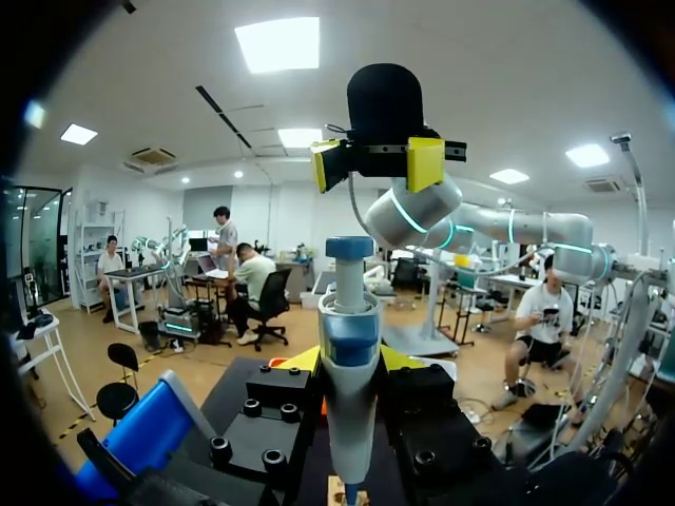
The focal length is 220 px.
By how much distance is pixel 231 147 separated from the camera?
9.386 ft

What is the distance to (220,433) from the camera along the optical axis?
0.333 m

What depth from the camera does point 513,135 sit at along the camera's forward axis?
183.6cm

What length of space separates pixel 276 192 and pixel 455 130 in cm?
428.9

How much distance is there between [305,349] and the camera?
2304mm

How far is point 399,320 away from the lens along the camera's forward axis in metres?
3.395

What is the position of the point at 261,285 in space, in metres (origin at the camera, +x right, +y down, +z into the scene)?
(-0.873, 0.220, 2.130)

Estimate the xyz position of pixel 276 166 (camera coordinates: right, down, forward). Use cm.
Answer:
(-133.3, -182.5, 377.3)

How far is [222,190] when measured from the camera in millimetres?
4920

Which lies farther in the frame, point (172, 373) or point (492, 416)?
point (492, 416)

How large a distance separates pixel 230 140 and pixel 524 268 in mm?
4846

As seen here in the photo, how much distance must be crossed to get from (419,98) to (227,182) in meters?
5.709

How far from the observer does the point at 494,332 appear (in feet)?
9.116

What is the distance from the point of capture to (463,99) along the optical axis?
58.94 inches

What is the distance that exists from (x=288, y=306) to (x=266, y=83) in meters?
2.422

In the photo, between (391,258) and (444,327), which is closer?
(444,327)

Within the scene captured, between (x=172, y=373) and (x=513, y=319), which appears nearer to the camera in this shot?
(x=172, y=373)

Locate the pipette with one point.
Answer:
(348,317)
